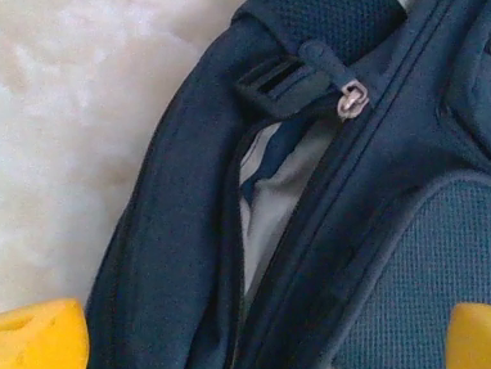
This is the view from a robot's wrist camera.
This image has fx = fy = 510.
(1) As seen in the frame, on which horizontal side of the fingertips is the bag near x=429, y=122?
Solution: right
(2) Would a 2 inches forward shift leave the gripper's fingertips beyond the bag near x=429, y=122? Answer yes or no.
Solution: no
